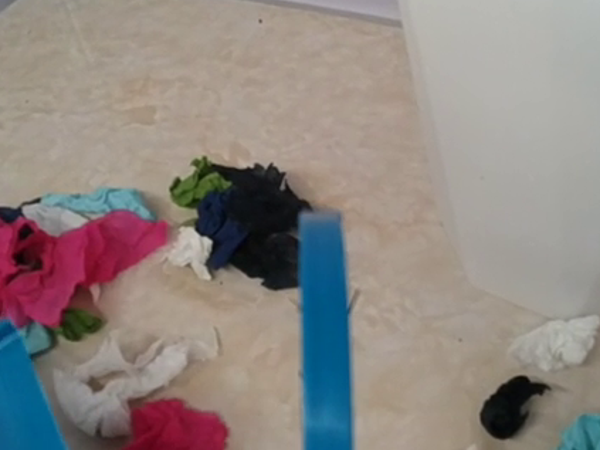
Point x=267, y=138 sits 0.56 meters from the camera.
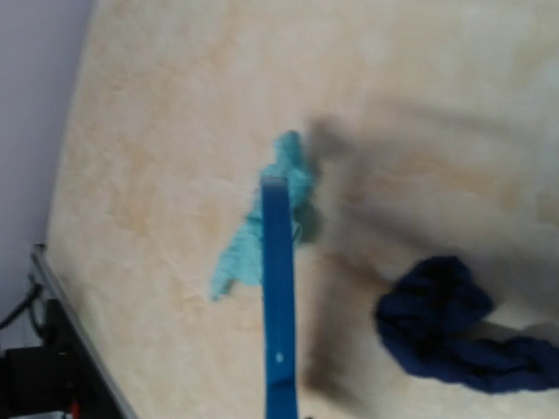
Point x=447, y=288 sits 0.15 meters from the camera.
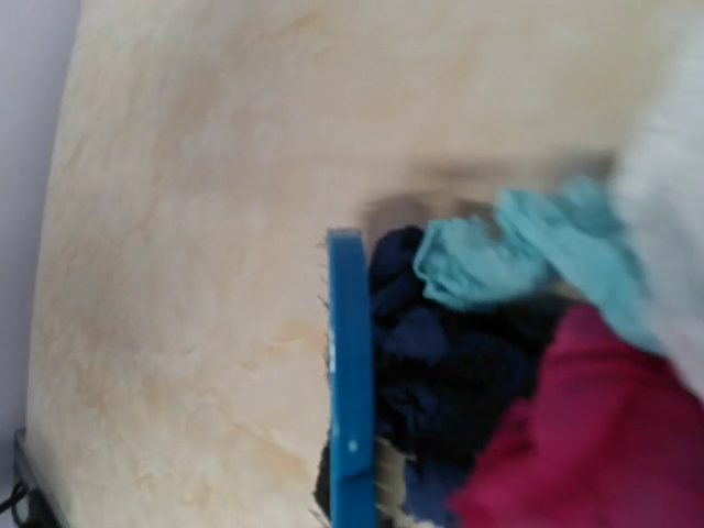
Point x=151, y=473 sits 0.30 meters from the camera.
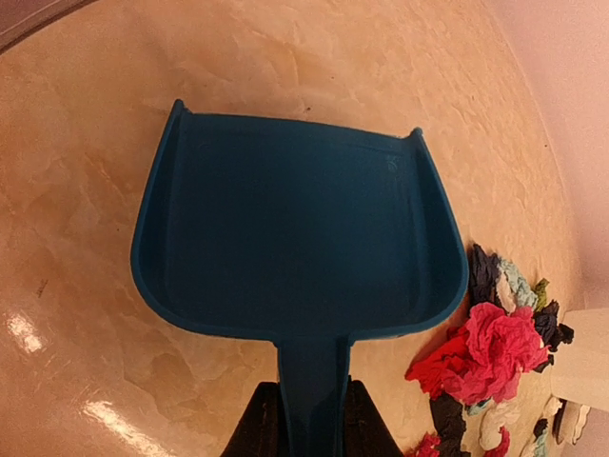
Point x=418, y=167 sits 0.15 meters from the camera.
